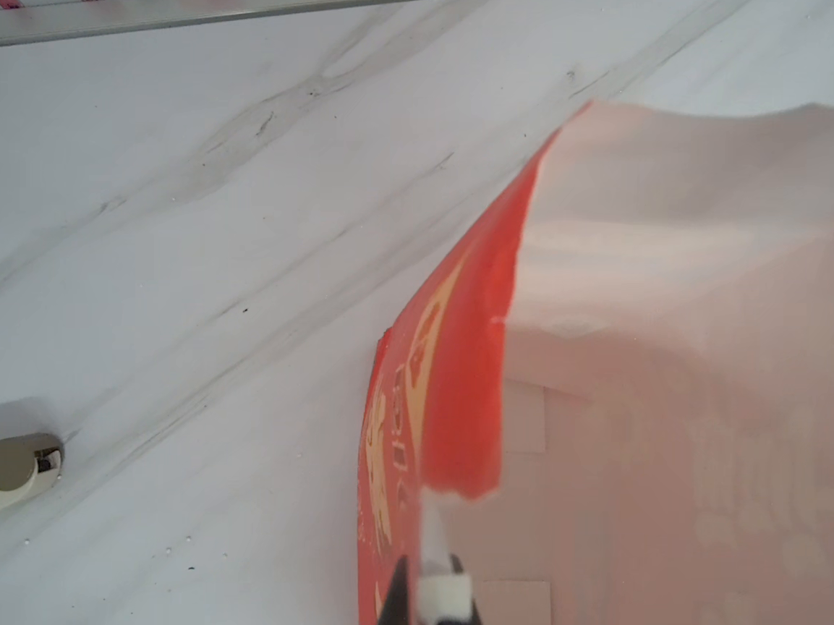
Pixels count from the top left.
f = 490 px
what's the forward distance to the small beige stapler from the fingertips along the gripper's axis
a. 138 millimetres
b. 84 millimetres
a. 138 millimetres

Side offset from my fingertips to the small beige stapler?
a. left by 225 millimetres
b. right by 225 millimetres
a. left by 225 millimetres

